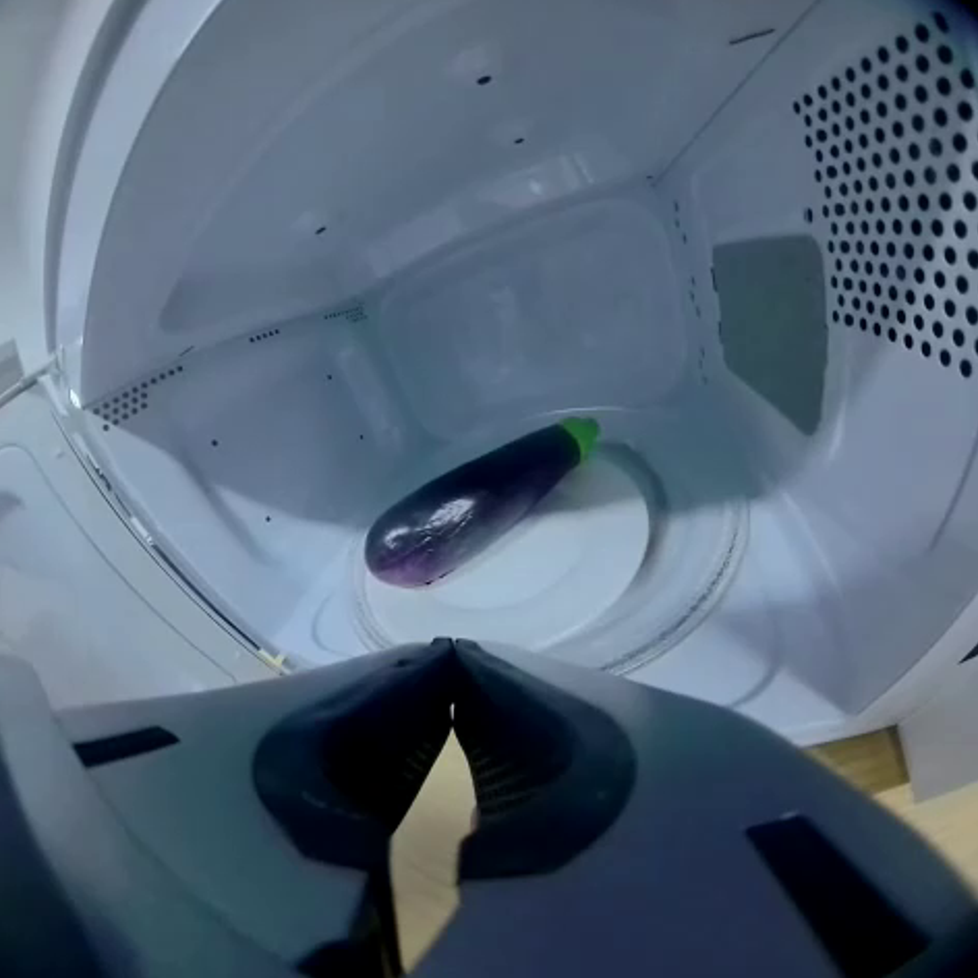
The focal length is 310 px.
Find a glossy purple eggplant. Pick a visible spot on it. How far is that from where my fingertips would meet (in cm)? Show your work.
Where the fingertips would meet: pixel (431, 630), depth: about 10.7 cm
Glossy purple eggplant: pixel (467, 504), depth: about 16.0 cm
Forward = object depth - fingertip depth = 16.0 - 10.7 = 5.3 cm
Right of the fingertips: about 1.5 cm
Down from the fingertips: about -4.2 cm
Total distance = sqrt(forward^2 + right^2 + down^2) = sqrt(5.3^2 + 1.5^2 + (-4.2)^2) = 6.9 cm
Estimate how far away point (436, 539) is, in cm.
15.8
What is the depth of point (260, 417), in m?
0.203
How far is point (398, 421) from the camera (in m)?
0.332
